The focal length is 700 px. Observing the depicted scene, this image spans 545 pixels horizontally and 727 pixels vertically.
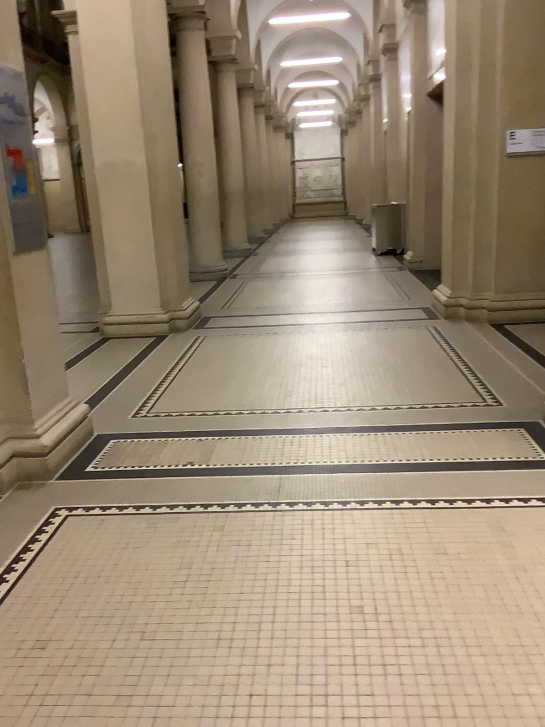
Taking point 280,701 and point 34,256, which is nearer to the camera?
point 280,701

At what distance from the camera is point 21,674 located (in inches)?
85.1

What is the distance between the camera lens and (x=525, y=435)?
3.91m

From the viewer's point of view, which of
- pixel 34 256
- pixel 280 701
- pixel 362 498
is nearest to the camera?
pixel 280 701

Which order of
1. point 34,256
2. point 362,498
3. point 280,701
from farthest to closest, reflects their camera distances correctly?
point 34,256 → point 362,498 → point 280,701

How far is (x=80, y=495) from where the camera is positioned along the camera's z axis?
3456 millimetres

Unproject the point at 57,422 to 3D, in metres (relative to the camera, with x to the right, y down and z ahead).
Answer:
(-1.22, 0.33, 3.99)

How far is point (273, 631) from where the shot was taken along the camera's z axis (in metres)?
2.31

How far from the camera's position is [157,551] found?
2.88 metres

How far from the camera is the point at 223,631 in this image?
91.6 inches

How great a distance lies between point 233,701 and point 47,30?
141 inches

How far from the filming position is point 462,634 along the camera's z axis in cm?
223

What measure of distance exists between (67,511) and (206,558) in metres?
0.85

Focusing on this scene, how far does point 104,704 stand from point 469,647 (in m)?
1.11

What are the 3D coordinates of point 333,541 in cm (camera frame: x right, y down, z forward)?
(25, 73, 289)

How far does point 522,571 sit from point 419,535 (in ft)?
1.49

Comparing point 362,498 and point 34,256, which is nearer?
point 362,498

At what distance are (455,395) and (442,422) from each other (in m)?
0.49

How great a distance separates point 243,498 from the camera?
11.0ft

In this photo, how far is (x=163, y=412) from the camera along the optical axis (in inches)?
182

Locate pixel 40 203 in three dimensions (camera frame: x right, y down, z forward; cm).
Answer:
(-129, -89, 392)

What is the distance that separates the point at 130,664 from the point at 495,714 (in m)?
1.08

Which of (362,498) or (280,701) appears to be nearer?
(280,701)
